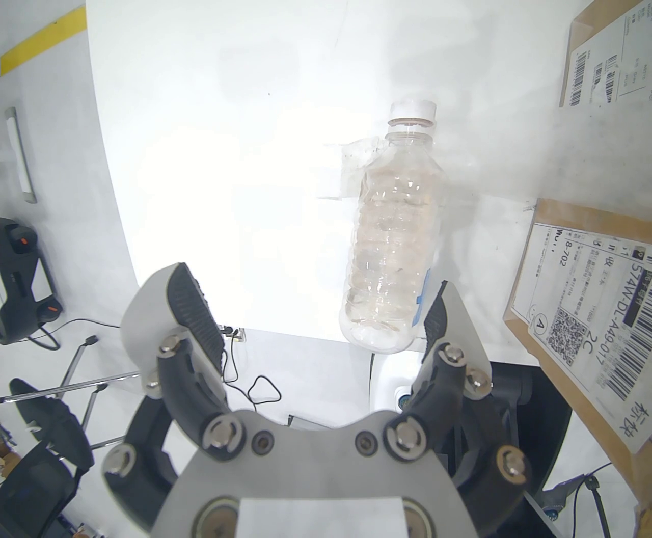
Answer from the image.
Can I get the width of the white cap at (413,111)? Roughly is fine. Answer: 19 mm
How far does the white cap at (413,111) extend at its longest? Roughly is fine. Answer: 28 mm
How far off is the white table at (228,152) from whoever took this picture? Roughly is fine. Answer: 231 mm
For the log: distance between the white table at (228,152) and the white cap at (413,111)? Roughly is fine. Answer: 168 mm
